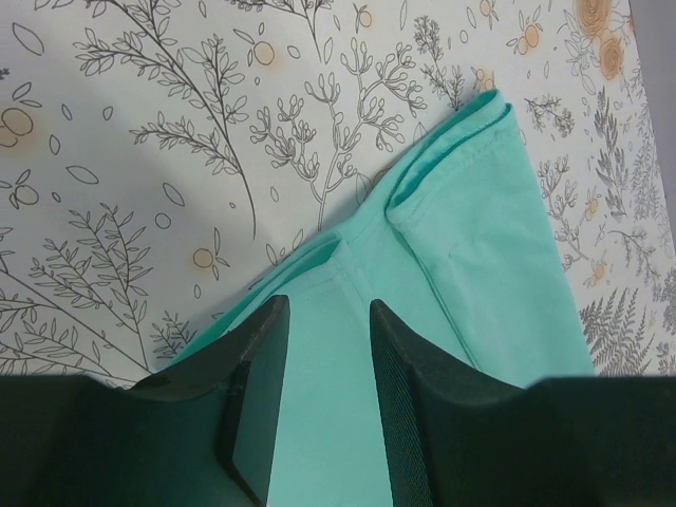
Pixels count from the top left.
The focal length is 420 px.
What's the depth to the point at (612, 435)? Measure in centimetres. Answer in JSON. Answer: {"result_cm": 3.1}
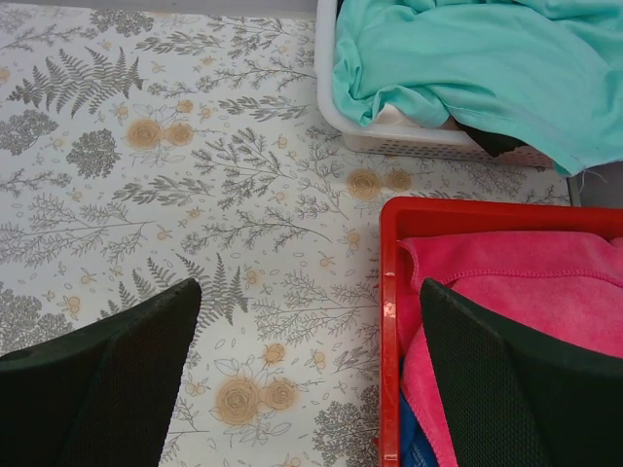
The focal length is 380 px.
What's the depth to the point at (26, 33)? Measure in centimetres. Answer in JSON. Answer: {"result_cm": 47.5}
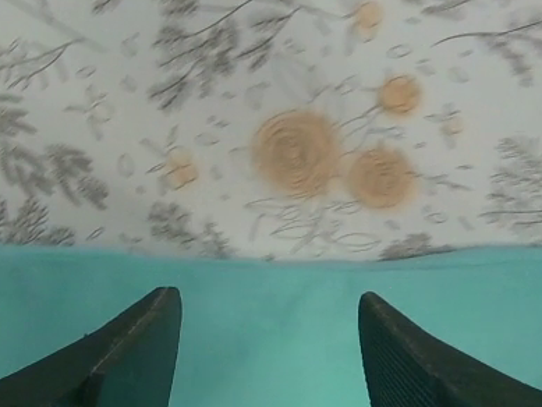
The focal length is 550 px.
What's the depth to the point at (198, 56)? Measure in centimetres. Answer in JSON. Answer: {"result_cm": 23.9}
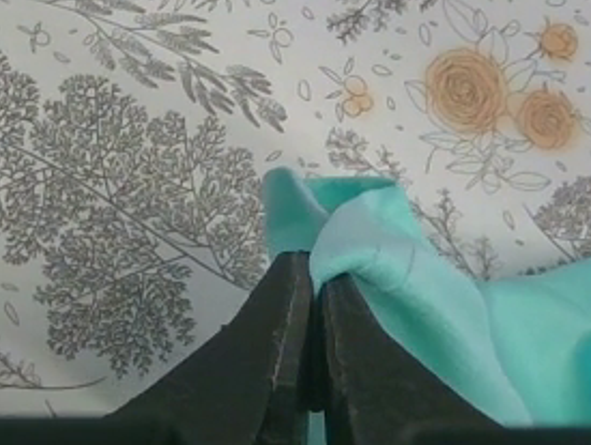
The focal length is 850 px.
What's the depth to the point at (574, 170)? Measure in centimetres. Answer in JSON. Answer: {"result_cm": 37.8}
